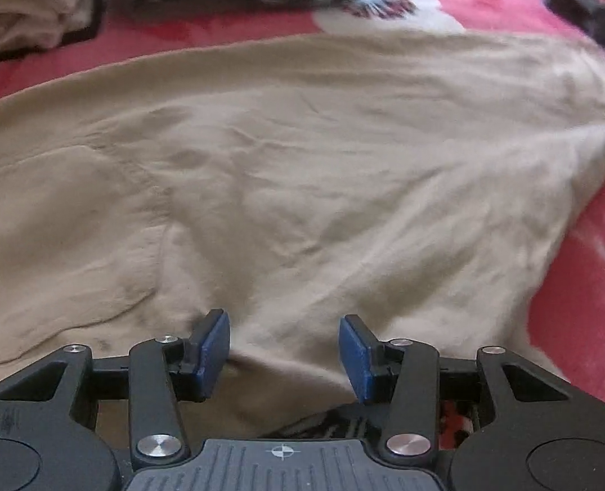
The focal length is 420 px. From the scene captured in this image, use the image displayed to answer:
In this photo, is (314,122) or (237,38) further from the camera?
(237,38)

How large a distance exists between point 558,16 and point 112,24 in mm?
733

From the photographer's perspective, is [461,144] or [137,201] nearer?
[137,201]

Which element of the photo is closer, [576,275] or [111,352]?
[111,352]

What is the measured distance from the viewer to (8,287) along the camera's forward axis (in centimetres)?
14.9

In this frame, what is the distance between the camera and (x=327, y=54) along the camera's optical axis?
31.7 cm

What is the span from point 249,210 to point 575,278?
0.202 meters

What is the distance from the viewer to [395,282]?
0.190 m

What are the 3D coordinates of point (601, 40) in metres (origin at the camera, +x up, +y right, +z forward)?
(0.348, 0.532, 0.536)

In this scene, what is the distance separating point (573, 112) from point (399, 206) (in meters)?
0.274

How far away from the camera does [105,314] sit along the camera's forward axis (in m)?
0.149

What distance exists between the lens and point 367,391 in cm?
9.9

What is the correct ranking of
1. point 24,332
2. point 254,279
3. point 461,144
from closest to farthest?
point 24,332 → point 254,279 → point 461,144

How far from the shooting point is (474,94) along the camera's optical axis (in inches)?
12.42

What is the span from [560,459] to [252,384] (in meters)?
0.107

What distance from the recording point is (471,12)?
0.477 m

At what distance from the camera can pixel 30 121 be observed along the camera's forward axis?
0.703ft

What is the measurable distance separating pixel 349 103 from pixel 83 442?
27.0cm

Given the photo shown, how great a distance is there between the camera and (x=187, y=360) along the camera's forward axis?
101 mm

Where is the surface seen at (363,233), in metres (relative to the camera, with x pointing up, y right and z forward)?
(0.006, 0.030, 0.205)

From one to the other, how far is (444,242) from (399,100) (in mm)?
137

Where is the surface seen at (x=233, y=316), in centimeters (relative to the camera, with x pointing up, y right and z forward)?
(-2.8, -2.7, 16.6)

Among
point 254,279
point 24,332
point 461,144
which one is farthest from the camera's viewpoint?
point 461,144
